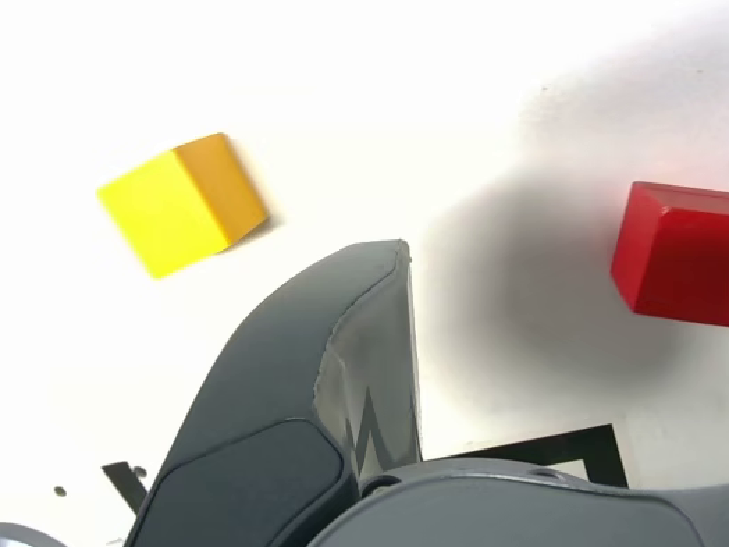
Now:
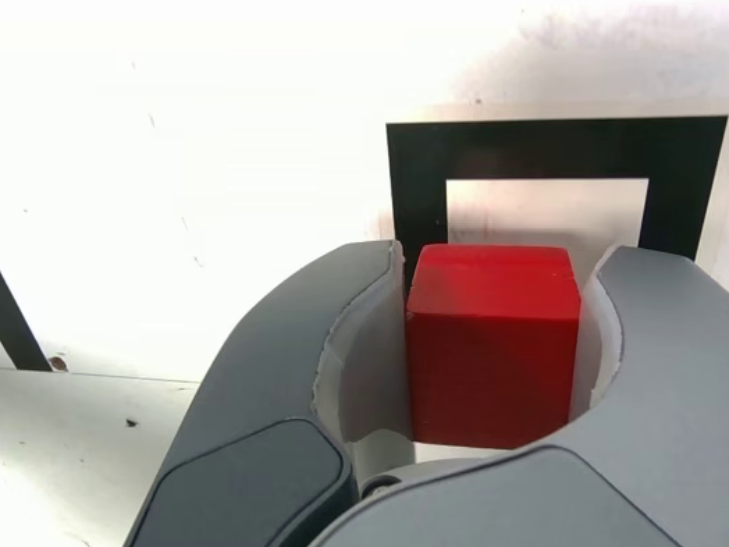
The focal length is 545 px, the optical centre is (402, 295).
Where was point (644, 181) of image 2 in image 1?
[581, 461]
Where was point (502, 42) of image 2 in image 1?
[473, 415]
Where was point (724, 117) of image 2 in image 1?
[610, 424]
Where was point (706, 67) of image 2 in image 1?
[587, 406]
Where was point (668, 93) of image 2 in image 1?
[573, 420]
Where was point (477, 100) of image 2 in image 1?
[469, 442]
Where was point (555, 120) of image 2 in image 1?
[516, 443]
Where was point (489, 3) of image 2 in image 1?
[459, 401]
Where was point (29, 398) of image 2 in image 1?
out of view
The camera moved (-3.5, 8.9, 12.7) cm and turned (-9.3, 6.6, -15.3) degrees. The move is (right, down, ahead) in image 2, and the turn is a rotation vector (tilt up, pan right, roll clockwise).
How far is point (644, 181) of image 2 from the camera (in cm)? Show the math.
In image 1: (581, 461)
Lens distortion: small
Corrected for the turn = (581, 461) rotated by (9.3, -6.6, 15.3) degrees = (474, 396)
Disparity in y = 396 - 181 = 215 px
Pixels from centre = 396 - 295 = 101 px
Depth = (focal length · move down - pixels from centre · move ahead) / disparity = (545 · 8.9 - 101 · 12.7) / 215 = (4850.5 - 1282.7) / 215 = 3567.8 / 215 = 16.6 cm
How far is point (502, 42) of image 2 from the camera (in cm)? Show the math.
In image 1: (473, 415)
Lens distortion: small
Corrected for the turn = (473, 415) rotated by (9.3, -6.6, 15.3) degrees = (388, 331)
Disparity in y = 331 - 42 = 289 px
Pixels from centre = 331 - 295 = 36 px
Depth = (focal length · move down - pixels from centre · move ahead) / disparity = (545 · 8.9 - 36 · 12.7) / 289 = (4850.5 - 457.2) / 289 = 4393.3 / 289 = 15.2 cm
